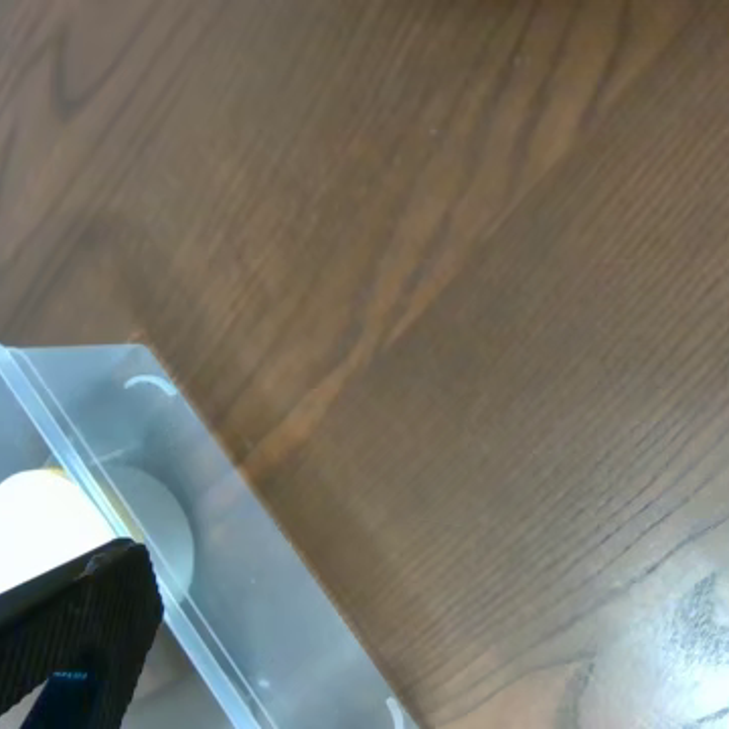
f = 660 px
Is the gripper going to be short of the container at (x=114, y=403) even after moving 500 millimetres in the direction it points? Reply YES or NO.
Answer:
NO.
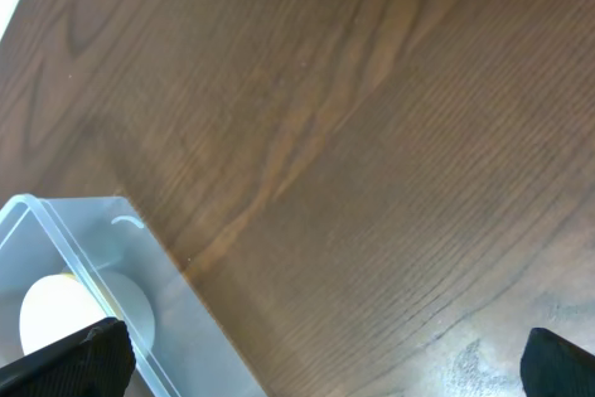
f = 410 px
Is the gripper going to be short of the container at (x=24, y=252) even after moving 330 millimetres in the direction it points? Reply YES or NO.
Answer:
NO.
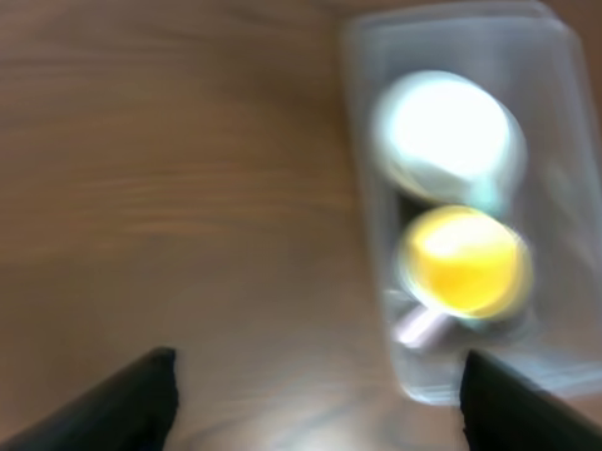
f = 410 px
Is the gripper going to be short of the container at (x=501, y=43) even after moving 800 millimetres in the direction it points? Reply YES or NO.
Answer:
NO.
